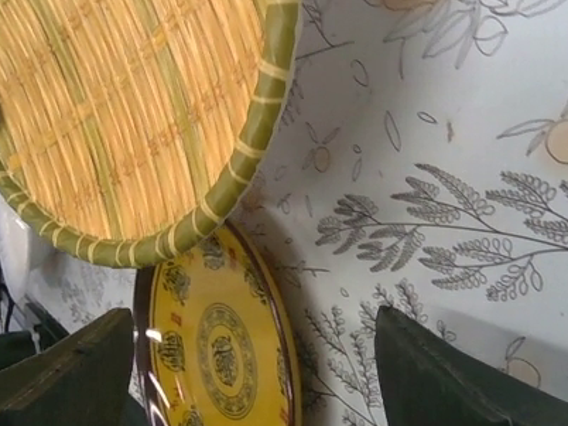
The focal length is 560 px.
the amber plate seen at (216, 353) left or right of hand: Left.
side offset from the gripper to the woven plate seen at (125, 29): Left by 4.1 cm.
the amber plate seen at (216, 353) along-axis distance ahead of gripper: 5.3 cm.
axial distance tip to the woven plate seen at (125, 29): 8.0 cm.
